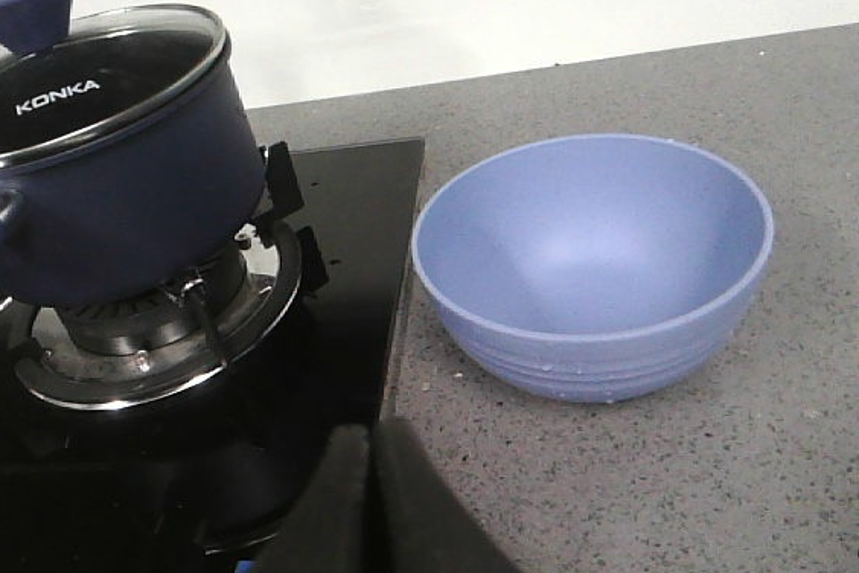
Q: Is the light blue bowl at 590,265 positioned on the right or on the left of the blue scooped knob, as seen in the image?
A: right
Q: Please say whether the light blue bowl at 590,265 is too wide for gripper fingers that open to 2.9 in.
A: Yep.
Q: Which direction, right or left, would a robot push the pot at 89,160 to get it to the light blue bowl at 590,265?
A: right
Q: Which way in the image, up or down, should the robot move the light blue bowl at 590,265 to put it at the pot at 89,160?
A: up
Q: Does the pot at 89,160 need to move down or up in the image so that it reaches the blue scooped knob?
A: up
